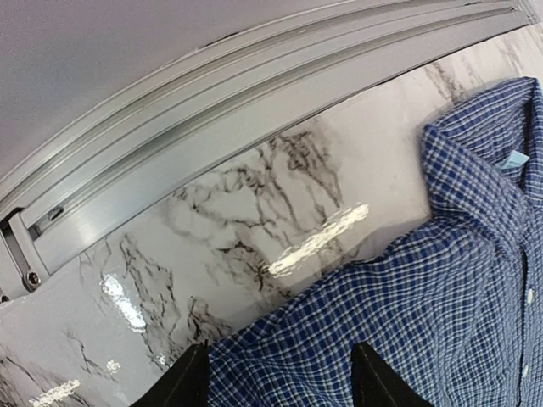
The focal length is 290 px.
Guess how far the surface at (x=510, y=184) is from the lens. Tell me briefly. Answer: Estimated at 14.2 cm.
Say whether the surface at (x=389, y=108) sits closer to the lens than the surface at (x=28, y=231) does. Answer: no
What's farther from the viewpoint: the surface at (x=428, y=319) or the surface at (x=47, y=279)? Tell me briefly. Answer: The surface at (x=428, y=319) is the farther one.
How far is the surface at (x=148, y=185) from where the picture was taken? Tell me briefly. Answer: I'd say 11.7 cm.
